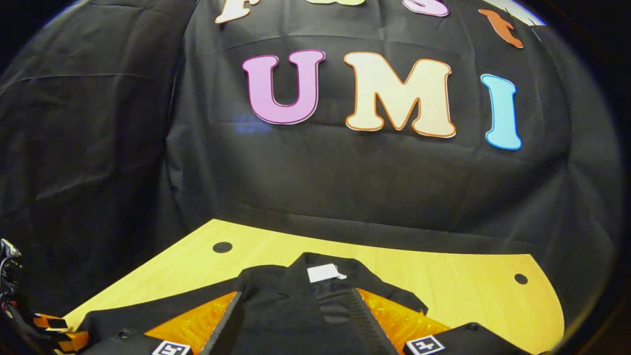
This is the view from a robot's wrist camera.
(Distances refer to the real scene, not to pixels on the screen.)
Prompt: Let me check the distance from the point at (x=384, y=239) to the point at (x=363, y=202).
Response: 17.7 centimetres

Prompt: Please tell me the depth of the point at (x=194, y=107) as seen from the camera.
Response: 80.5 centimetres

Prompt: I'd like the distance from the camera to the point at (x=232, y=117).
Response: 79.4 centimetres

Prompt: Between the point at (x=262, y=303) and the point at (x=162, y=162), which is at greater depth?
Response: The point at (x=162, y=162)

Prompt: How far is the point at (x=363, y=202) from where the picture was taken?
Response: 75.5 centimetres

